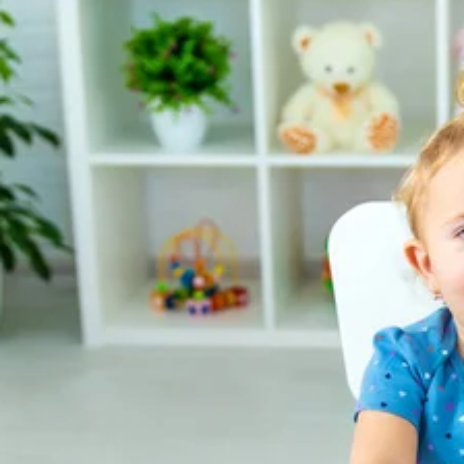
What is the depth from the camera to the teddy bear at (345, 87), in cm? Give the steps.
Edges: (339, 20), (338, 152)
Physical size parallel to the image plane ≈ 28.5 cm
Size in pixels = √((339 - 338)² + (152 - 20)²) = 132 px
Focal length ≈ 1510 px
Depth = focal length × physical size / size in pixels = 1510 × 28.5 / 132 = 326.0 cm
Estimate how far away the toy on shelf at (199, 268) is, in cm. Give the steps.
Edges: (149, 294), (249, 294)
Physical size parallel to the image plane ≈ 23.5 cm
Size in pixels = 249 - 149 = 100 px
Depth = focal length × physical size / size in pixels = 1510 × 23.5 / 100 = 354.9 cm
